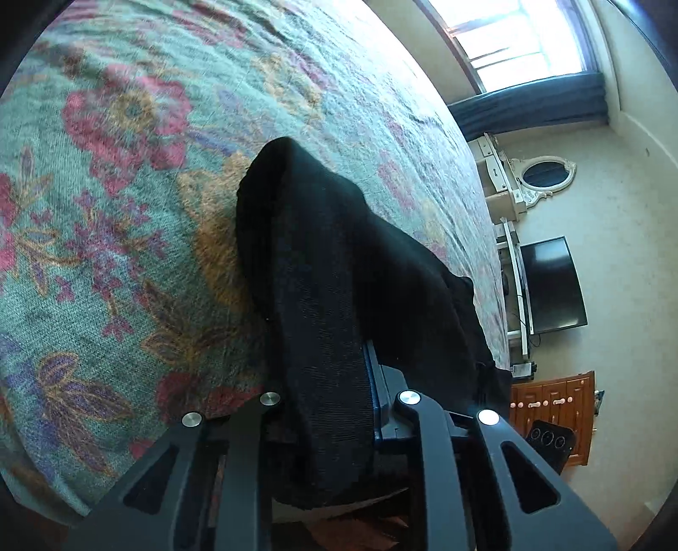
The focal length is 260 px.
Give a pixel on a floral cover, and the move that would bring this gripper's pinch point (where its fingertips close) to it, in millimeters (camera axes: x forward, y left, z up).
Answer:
(126, 190), offset (-55, 89, 74)

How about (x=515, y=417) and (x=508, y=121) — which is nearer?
(x=515, y=417)

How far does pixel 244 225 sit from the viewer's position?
110mm

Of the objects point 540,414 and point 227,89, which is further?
point 540,414

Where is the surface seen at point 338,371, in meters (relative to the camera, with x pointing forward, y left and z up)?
(0.083, 0.001, -0.029)

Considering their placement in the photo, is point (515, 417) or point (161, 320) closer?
point (161, 320)

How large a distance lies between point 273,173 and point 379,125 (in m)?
0.26

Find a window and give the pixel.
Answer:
(526,38)

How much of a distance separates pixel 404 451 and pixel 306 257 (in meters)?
0.07

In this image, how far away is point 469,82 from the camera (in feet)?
6.70

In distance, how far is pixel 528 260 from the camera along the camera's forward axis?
6.266 ft

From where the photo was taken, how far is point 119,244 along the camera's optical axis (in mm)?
73

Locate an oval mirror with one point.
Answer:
(538, 173)

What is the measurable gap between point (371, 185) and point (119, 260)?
217mm

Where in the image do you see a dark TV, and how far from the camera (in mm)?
(551, 288), 1652 mm

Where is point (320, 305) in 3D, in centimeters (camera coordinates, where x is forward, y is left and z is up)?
(9.1, 0.7, -0.7)

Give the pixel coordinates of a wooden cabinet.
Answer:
(551, 402)

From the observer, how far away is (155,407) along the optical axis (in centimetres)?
7.0

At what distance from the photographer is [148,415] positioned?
0.221ft

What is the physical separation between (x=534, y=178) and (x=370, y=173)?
3.22m

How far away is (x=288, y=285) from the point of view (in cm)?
8.9

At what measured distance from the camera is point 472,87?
208.0 cm
